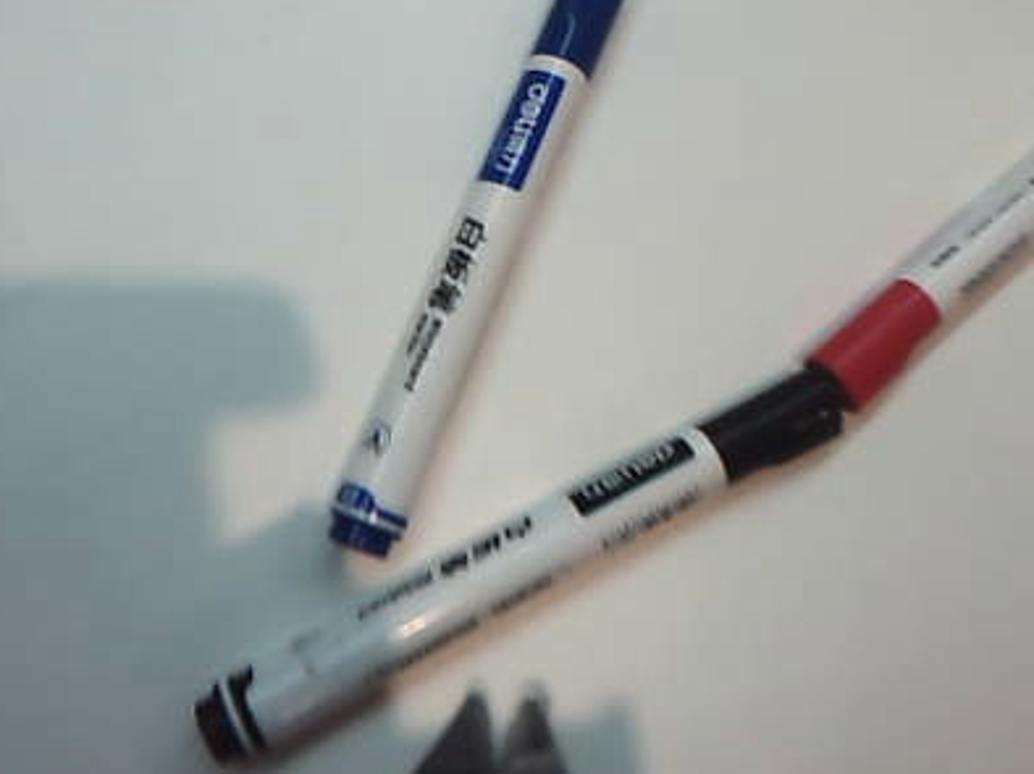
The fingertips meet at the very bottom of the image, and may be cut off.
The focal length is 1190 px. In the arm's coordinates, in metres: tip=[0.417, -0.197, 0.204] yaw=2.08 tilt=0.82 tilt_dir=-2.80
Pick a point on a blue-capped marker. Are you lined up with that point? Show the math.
Blue-capped marker: at (421, 384)
Spot straight below the gripper: (429, 674)
Offset right in the image ≈ -0.006 m
Offset up in the image ≈ 0.056 m
Image right, in the arm's axes = (cos(yaw), sin(yaw)) = (cos(2.08), sin(2.08)) = (-0.487, 0.873)
Image up, in the arm's axes = (-sin(yaw), cos(yaw)) = (-0.873, -0.487)
Move = offset right × image right + offset up × image up = -0.006 × (-0.487, 0.873) + 0.056 × (-0.873, -0.487) = (-0.046, -0.033) m
New position = tip + move = (0.417, -0.197) + (-0.046, -0.033) = (0.371, -0.230) m
Distance to move = √((-0.046)² + (-0.033)²) = 0.057 m
Lined up (within 0.02 m)? 0.057 ≥ 0.02, so no
